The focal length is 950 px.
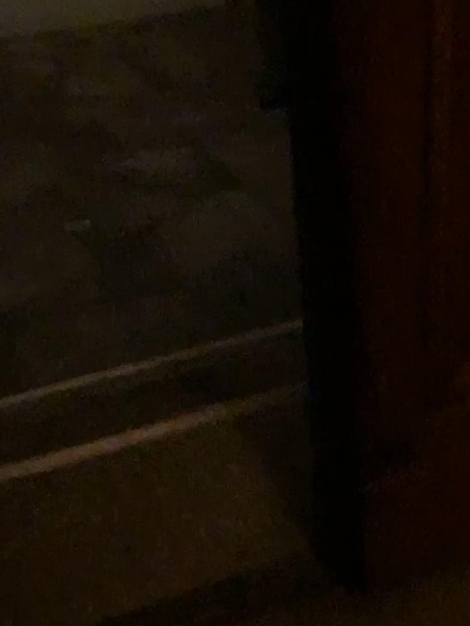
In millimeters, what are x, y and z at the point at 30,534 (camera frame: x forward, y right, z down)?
(2064, -431, 469)

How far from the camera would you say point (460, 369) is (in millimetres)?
1724

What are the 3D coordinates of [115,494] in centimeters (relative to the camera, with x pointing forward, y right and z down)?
(215, -26, 40)

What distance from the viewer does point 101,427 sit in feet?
8.10

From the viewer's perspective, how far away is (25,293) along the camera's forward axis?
4543 mm

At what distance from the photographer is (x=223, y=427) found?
2.31 meters

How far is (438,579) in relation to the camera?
6.16 feet

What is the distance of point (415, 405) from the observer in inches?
67.9

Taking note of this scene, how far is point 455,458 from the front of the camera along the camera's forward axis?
1.83m

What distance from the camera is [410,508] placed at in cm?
185

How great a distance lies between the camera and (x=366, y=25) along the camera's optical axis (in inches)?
52.6

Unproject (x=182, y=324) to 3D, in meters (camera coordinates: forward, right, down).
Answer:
(4.12, -0.22, 0.05)
